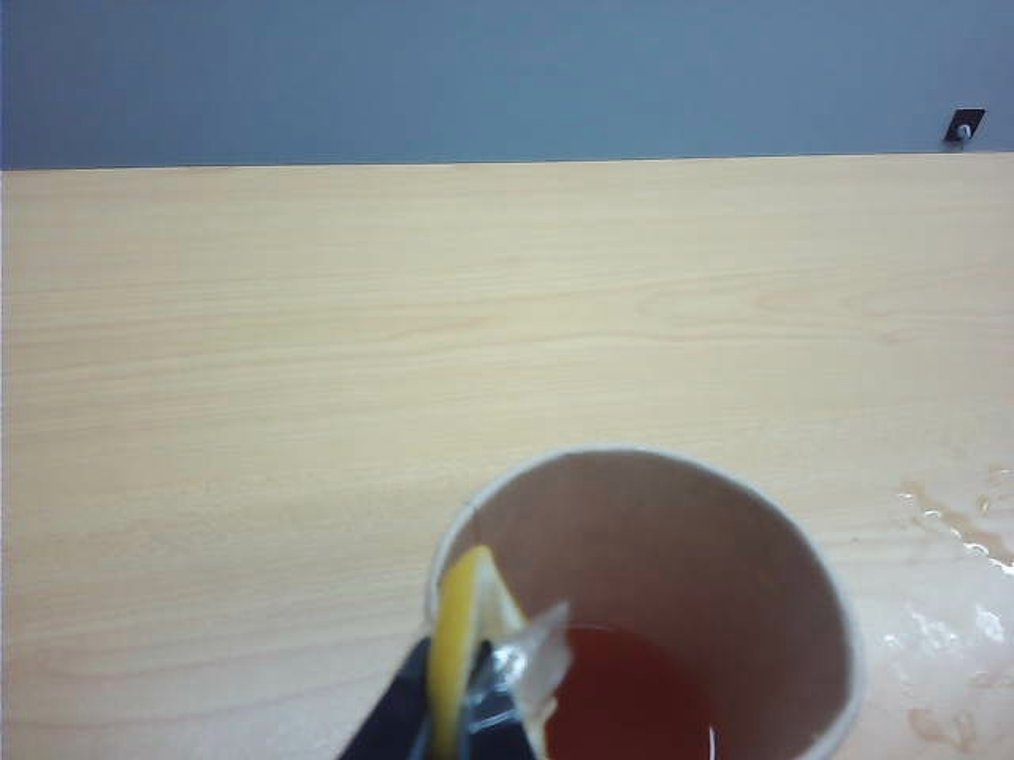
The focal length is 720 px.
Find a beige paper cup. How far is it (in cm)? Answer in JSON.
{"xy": [663, 550], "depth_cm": 16.5}
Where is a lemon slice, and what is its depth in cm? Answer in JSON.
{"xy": [477, 610], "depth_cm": 9.6}
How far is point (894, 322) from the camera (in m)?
0.381
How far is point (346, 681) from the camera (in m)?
0.207
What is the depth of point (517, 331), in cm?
34.8
